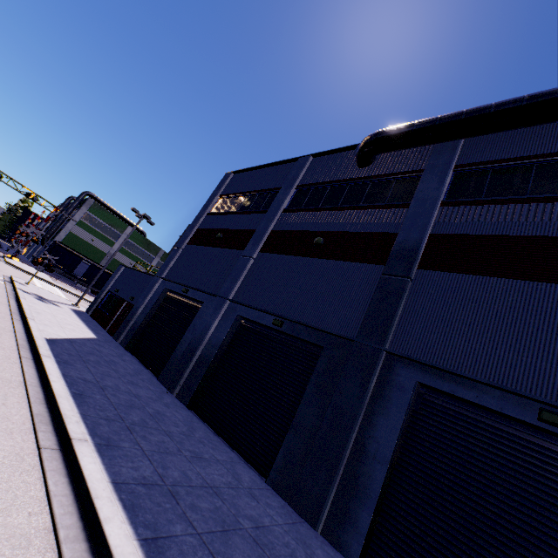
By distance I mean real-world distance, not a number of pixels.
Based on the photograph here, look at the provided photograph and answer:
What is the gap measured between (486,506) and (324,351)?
17.0 feet

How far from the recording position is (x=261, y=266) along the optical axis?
554 inches

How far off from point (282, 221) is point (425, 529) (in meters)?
12.8

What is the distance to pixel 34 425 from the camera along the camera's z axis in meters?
5.60

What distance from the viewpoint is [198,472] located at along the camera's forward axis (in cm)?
672

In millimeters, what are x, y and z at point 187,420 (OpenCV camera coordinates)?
(-3289, 5066, 9977)

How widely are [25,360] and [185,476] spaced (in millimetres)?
6230

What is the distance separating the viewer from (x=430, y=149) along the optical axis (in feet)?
38.9

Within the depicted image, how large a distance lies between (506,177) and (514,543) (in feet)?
32.6

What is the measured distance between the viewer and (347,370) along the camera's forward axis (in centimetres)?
856

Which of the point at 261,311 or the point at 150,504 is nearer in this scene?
the point at 150,504

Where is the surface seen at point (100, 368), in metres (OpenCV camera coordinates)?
(-6.84, 3.43, 10.70)

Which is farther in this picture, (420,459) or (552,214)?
(552,214)

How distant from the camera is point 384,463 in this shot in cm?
702

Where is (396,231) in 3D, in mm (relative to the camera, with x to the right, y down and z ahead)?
(4449, -1803, 10586)

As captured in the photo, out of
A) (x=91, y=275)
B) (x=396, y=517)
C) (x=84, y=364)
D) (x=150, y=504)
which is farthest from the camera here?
(x=91, y=275)

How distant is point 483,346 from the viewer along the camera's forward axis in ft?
23.5

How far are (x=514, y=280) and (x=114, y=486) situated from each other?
10.2m

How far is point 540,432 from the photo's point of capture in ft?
20.1

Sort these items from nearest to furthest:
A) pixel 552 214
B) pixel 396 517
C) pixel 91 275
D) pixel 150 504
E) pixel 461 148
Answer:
1. pixel 150 504
2. pixel 396 517
3. pixel 552 214
4. pixel 461 148
5. pixel 91 275

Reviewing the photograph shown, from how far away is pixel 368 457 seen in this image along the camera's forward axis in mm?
7270

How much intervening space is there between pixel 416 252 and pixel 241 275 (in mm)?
8211

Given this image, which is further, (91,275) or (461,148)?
(91,275)
